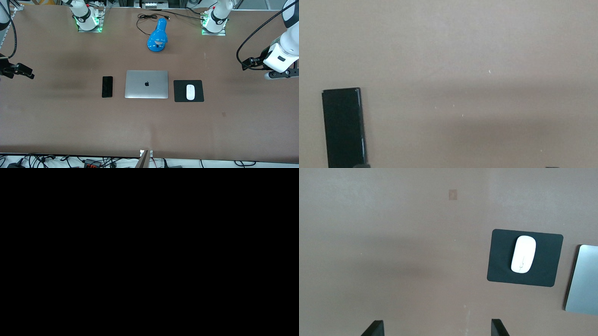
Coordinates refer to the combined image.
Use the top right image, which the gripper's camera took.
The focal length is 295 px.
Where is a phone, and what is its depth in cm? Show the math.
Position in the image: (343, 128)
Edges: (324, 131), (364, 127)
Size in the image = sqrt((364 - 324)^2 + (131 - 127)^2) = 40 px
True size ≈ 7.7 cm
Distance = focal length * true size / size in the image = 295 * 7.7 / 40 = 56.8 cm
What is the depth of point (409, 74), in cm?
55.7
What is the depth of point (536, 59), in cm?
55.2
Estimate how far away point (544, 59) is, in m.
0.551
